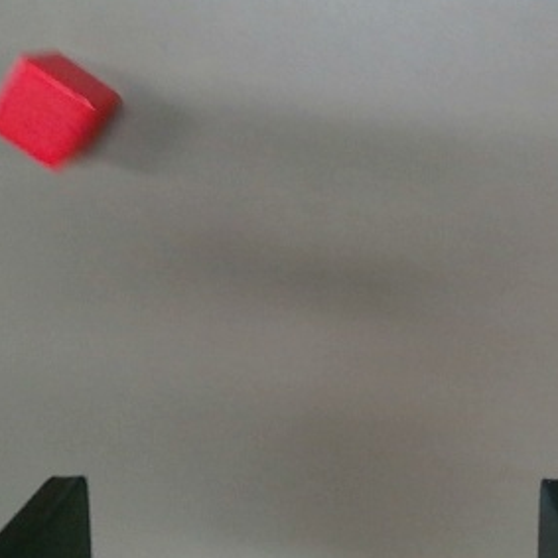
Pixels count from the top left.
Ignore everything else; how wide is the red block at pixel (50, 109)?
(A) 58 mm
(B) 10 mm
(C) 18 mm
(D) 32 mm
(A)
